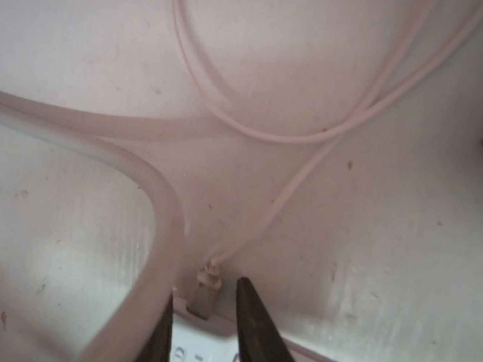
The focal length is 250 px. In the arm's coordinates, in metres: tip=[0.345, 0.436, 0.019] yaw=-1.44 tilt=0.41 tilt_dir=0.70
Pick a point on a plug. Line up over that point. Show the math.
Plug: at (204, 294)
Spot straight below the gripper: (209, 290)
Offset right in the picture ≈ -0.002 m
Offset up in the picture ≈ -0.002 m
Picture right, in the arm's axes = (cos(yaw), sin(yaw)) = (cos(-1.44), sin(-1.44)) = (0.130, -0.991)
Picture up, in the arm's axes = (-sin(yaw), cos(yaw)) = (0.991, 0.130)
Move = offset right × picture right + offset up × picture up = -0.002 × (0.130, -0.991) + (-0.002) × (0.991, 0.130) = (-0.002, 0.002) m
Target = tip + move = (0.345, 0.436) + (-0.002, 0.002) = (0.343, 0.438) m
Distance to move = √((-0.002)² + 0.002²) = 0.003 m
Lined up before moving (within 0.02 m)? 0.003 < 0.02, so yes
